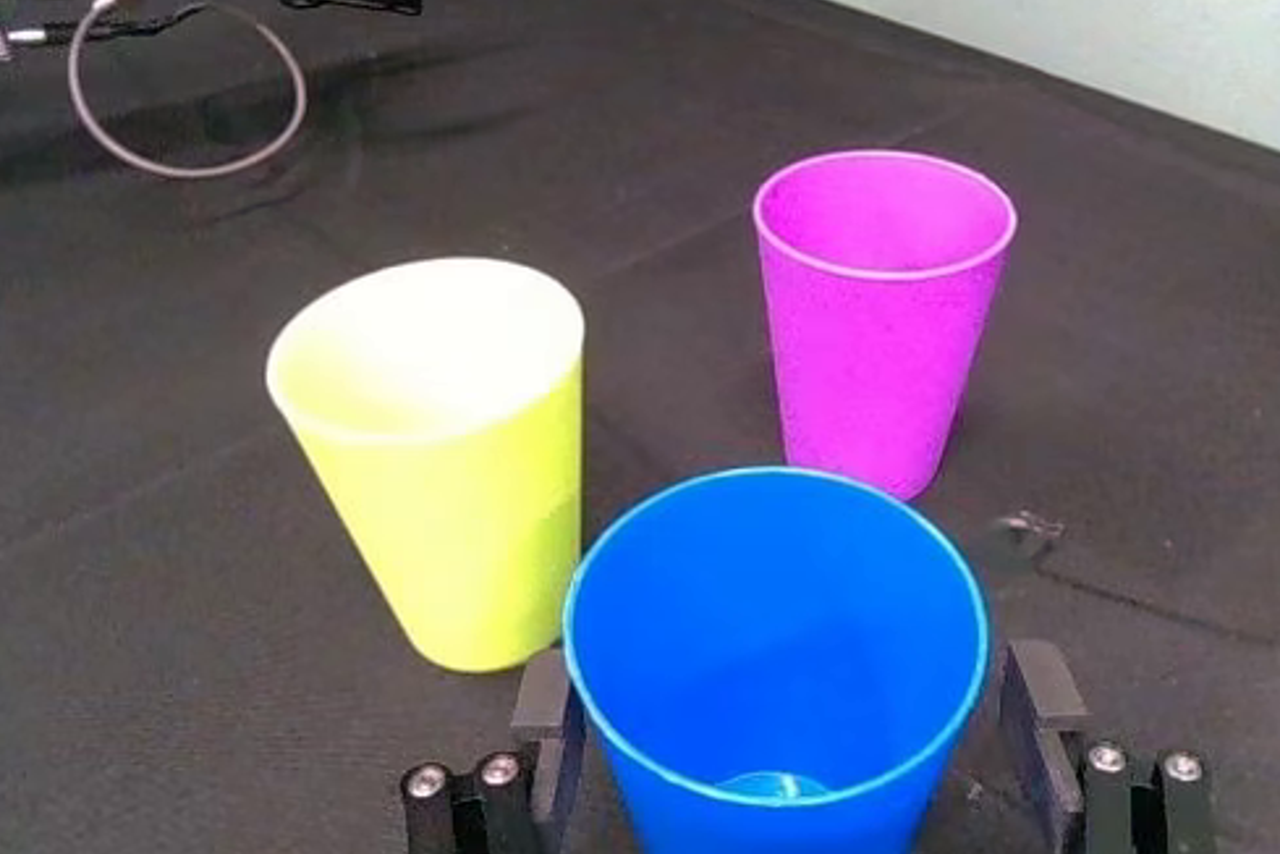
The overall length of the yellow-green cup located at [430, 378] works out to 9.0 cm.
The z-distance from the camera to the blue cup located at [778, 635] is 19.1 cm.
To grasp the yellow-green cup located at [430, 378], the gripper must open about 5.4 cm.
